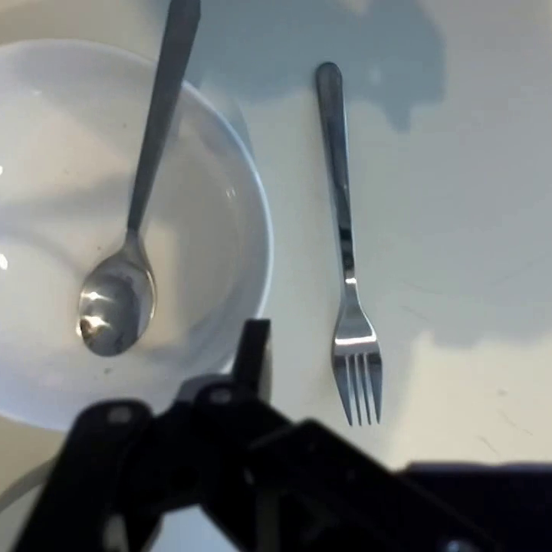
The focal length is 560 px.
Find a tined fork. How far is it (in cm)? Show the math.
Location: (347, 244)
Edge pixels: (315, 70), (365, 424)
Size in the image = sqrt((365 - 315)^2 + (424 - 70)^2) = 358 px
Real size ≈ 19.7 cm
Depth = focal length * real size / size in the image = 560 * 19.7 / 358 = 30.8 cm
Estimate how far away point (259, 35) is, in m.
0.29
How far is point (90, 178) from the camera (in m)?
0.29
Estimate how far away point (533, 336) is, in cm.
32.0
